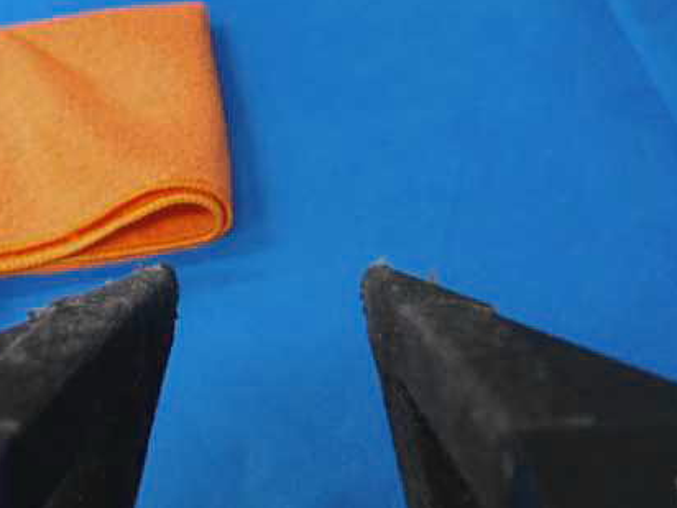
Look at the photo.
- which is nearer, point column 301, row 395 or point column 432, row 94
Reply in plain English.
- Point column 301, row 395 is closest.
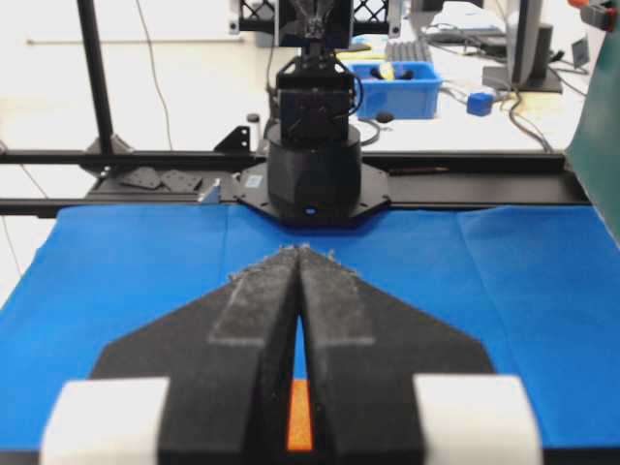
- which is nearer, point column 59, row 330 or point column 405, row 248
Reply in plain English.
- Point column 59, row 330 is closest.
